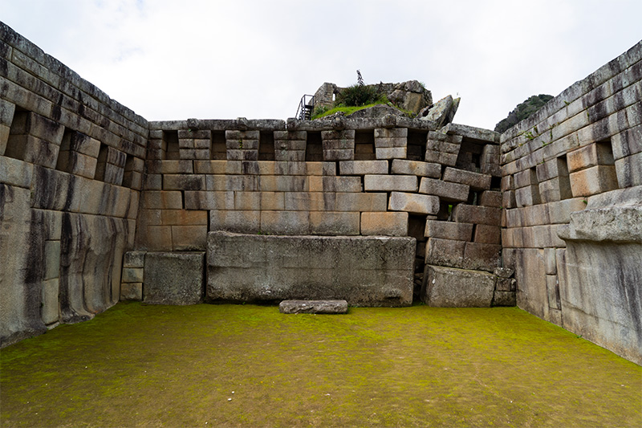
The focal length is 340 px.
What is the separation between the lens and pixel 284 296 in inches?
288

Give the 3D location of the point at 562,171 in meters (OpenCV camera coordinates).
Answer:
(4.26, -0.75, 6.08)

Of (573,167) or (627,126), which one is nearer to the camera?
(627,126)

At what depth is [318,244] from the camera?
24.0ft

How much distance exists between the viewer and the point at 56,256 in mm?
5660

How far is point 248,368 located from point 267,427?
1.32 m

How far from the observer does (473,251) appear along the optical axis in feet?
25.5

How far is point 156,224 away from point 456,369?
22.3 feet

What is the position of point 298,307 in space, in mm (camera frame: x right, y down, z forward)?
(-449, 1843, 6754)

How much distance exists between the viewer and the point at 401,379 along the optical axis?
400cm

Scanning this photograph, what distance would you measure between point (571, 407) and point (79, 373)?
5339 millimetres

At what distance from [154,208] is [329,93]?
1766 centimetres

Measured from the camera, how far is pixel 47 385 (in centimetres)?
372

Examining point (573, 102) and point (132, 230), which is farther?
point (132, 230)

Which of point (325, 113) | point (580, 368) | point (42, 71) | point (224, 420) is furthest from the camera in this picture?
point (325, 113)

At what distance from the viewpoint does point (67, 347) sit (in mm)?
4777

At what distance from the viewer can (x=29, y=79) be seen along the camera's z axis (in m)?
5.04

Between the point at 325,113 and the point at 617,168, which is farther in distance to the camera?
the point at 325,113

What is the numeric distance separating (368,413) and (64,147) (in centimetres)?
636

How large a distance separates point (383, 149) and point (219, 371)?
5.58 metres

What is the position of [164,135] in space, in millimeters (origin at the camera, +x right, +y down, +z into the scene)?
(-3723, -1866, 8164)

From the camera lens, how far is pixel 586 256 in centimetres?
522

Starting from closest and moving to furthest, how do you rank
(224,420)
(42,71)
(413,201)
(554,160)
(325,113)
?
1. (224,420)
2. (42,71)
3. (554,160)
4. (413,201)
5. (325,113)
